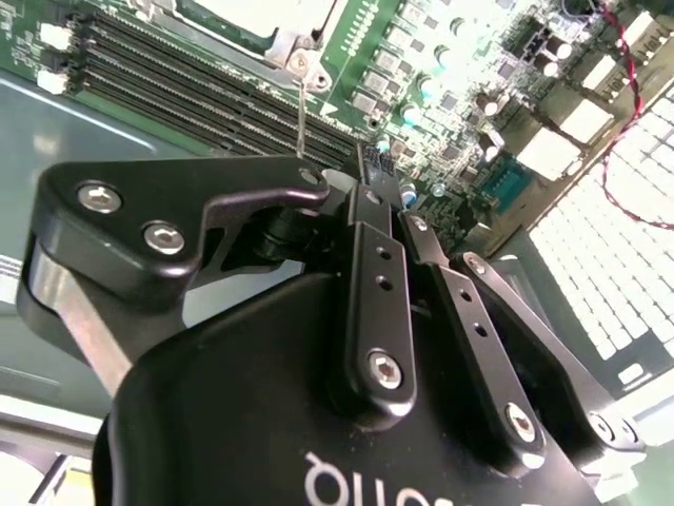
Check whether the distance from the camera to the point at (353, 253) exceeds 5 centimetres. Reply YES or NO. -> YES
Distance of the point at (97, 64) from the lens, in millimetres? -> roughly 187 millimetres
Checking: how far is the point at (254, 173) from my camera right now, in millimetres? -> roughly 107 millimetres
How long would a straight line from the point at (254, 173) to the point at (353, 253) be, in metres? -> roughly 0.034 metres
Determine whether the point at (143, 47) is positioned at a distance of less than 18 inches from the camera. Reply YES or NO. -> YES
